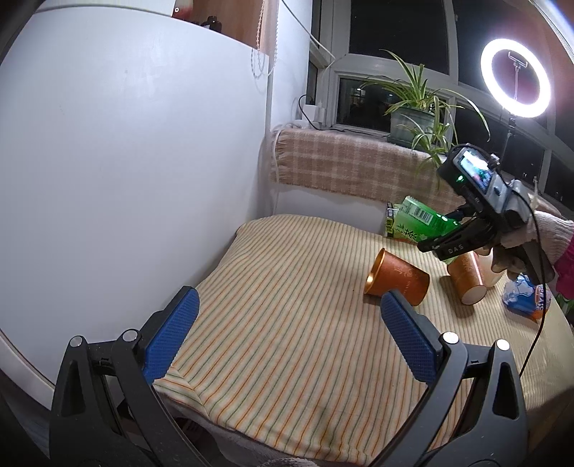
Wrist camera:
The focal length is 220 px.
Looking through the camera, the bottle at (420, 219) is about 0.282 m away.
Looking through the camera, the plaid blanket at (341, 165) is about 0.486 m away.
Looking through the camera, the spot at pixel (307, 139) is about 0.487 m away.
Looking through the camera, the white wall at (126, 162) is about 0.199 m away.
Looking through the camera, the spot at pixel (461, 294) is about 0.271 m away.
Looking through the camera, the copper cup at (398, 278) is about 0.263 m away.
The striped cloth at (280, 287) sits 0.309 m from the camera.
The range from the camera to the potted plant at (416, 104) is 0.454 m.
